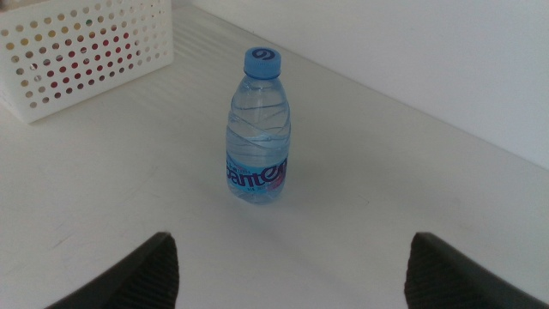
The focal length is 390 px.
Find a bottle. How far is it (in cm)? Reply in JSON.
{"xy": [258, 125], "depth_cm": 34.5}
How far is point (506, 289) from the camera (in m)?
0.08
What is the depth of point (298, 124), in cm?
53.1
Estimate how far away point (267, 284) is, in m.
0.35
